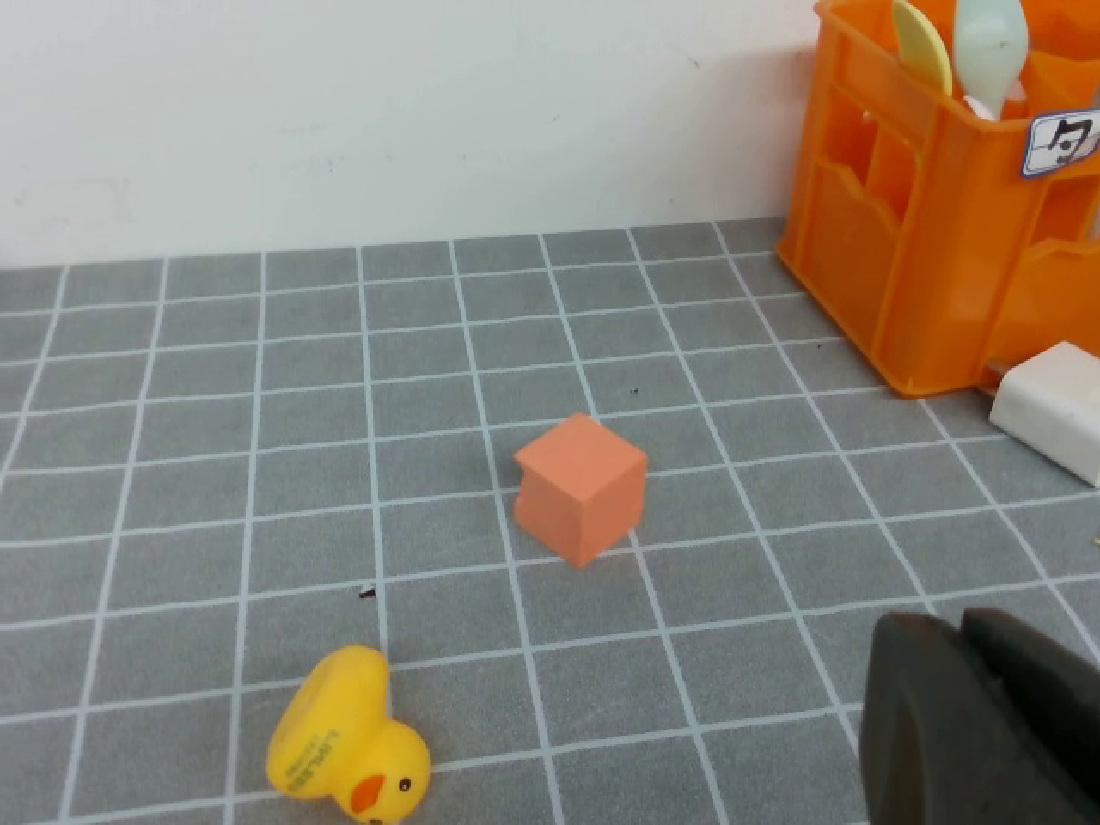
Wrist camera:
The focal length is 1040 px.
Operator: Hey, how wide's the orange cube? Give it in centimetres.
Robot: Approximately 5.5 centimetres
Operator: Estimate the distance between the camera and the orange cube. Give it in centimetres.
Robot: Approximately 37.6 centimetres
